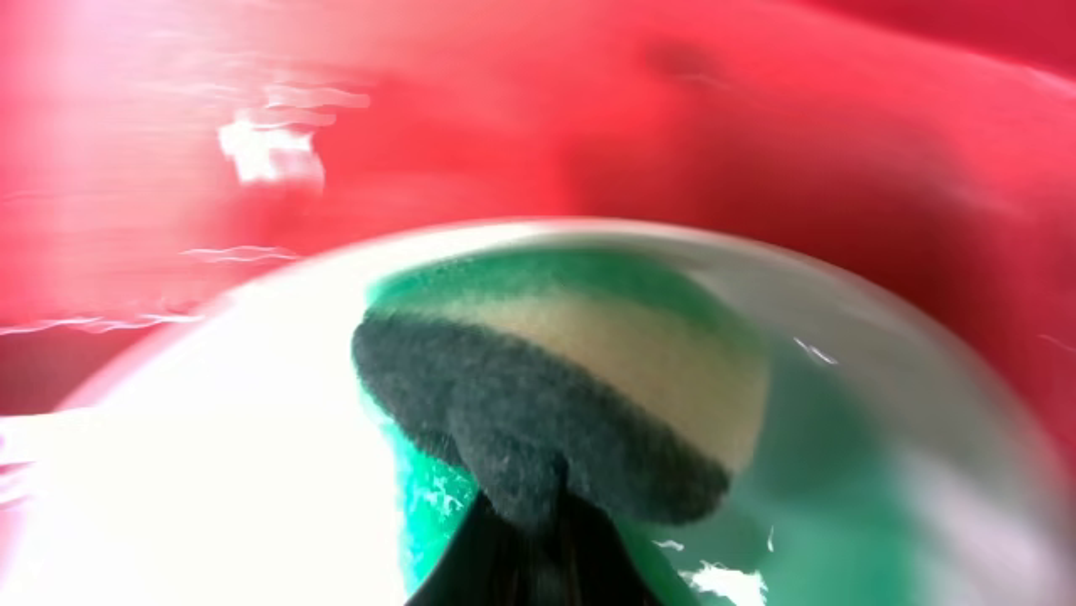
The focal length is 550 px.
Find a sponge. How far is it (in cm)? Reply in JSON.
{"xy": [562, 367], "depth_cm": 9.1}
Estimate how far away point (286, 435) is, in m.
0.10
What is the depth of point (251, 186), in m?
0.09
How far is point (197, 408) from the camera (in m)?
0.09
